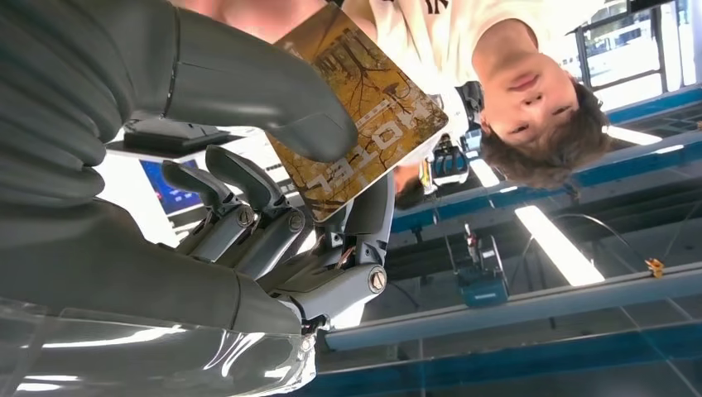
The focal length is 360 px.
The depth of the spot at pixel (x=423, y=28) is 66.3 cm.
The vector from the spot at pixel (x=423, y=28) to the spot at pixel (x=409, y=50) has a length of 4.7 cm.
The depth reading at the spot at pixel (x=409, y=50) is 69.3 cm.
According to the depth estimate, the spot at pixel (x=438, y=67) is 70.3 cm from the camera.
